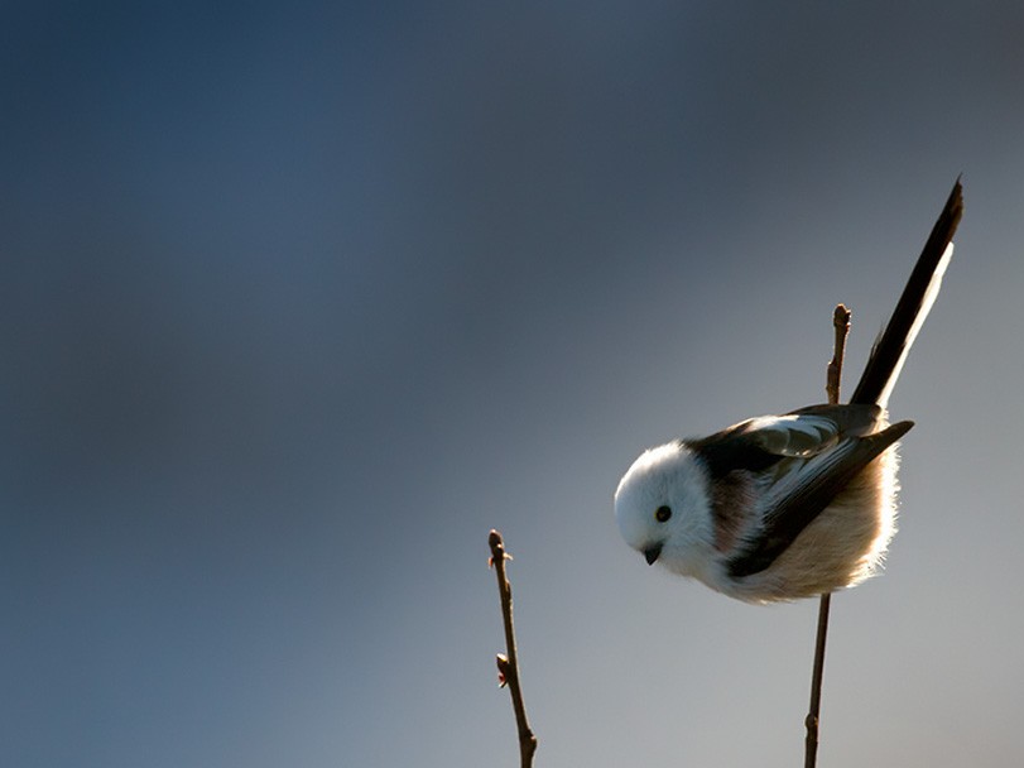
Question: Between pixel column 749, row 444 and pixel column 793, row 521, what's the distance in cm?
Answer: 3 cm

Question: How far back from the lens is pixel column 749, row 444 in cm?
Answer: 49 cm

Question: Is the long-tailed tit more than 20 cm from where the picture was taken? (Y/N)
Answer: Y

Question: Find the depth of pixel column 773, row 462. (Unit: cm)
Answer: 49 cm

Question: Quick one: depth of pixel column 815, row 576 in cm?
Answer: 47 cm

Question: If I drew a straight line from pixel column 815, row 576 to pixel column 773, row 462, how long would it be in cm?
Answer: 3 cm

